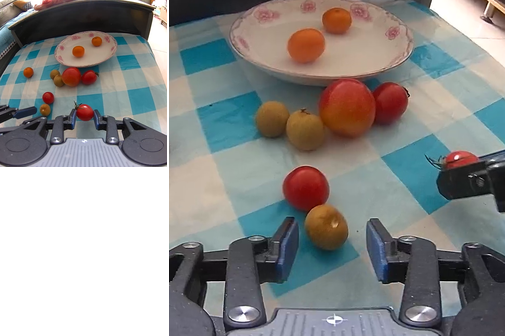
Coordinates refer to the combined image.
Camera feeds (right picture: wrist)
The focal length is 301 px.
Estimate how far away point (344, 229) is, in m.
0.161
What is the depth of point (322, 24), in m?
0.327
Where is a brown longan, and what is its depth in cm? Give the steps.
Location: (326, 227)
Edges: (312, 208), (340, 247)
Apparent size = √((340 − 312)² + (247 − 208)²) = 48 px
Actual size ≈ 2.6 cm
Depth = focal length × actual size / apparent size = 301 × 2.6 / 48 = 16.3 cm
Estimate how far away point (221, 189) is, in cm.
18.9
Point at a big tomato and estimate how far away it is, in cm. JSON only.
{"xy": [347, 107], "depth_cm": 20.7}
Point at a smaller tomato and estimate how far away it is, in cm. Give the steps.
Location: (390, 103)
Edges: (390, 82), (393, 122)
Apparent size = √((393 − 390)² + (122 − 82)²) = 40 px
Actual size ≈ 3.3 cm
Depth = focal length × actual size / apparent size = 301 × 3.3 / 40 = 24.8 cm
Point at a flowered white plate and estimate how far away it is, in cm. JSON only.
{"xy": [255, 17], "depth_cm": 30.0}
